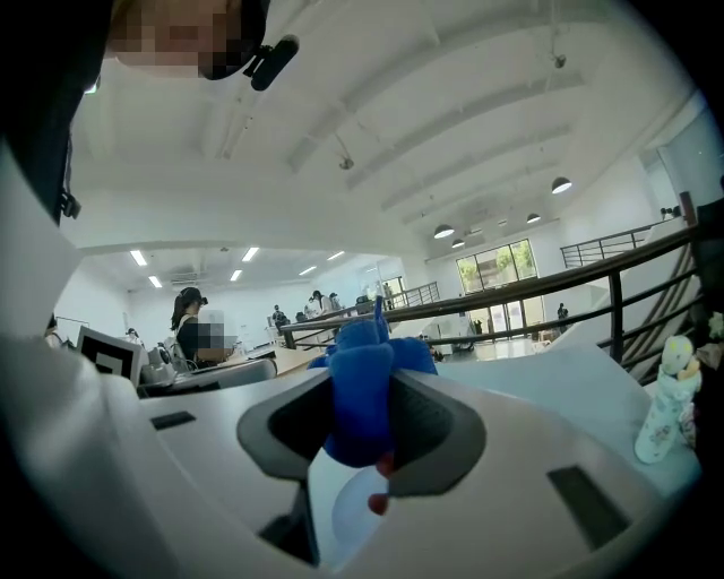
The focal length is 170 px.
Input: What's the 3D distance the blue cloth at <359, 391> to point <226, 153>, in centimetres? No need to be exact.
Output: It comes to 315 centimetres.
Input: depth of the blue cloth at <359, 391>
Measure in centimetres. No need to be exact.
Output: About 9 centimetres from the camera.
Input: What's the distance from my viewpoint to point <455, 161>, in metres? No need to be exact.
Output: It's 3.15 metres away.
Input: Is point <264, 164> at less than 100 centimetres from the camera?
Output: No
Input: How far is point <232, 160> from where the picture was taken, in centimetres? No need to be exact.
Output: The depth is 184 centimetres.
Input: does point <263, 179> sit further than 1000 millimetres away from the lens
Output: Yes
